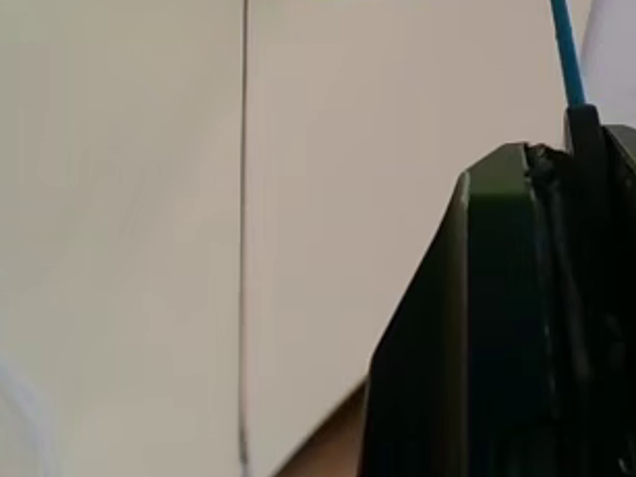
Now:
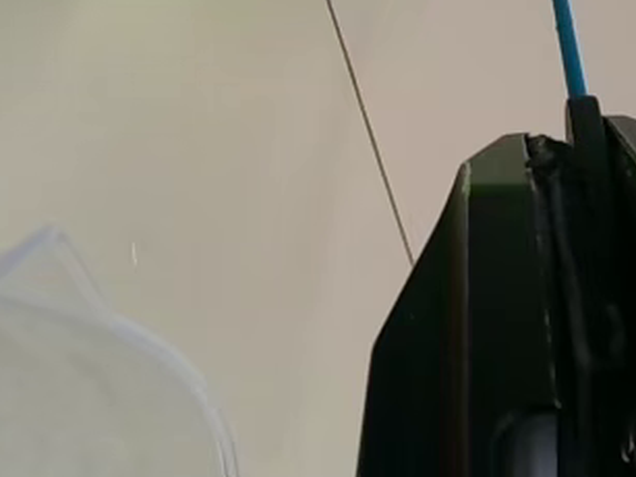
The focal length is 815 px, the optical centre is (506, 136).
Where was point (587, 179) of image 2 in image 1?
on the gripper
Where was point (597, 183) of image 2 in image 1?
on the gripper
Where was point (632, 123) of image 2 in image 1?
on the gripper
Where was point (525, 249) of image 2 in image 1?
on the gripper
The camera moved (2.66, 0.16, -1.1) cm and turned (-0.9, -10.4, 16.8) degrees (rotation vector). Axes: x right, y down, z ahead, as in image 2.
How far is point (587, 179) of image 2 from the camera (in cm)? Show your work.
In image 1: it moves with the camera, so can't triangulate
Estimated depth ≈ 8.3 cm
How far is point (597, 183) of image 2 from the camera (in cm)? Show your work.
In image 1: it moves with the camera, so can't triangulate
Estimated depth ≈ 8.2 cm
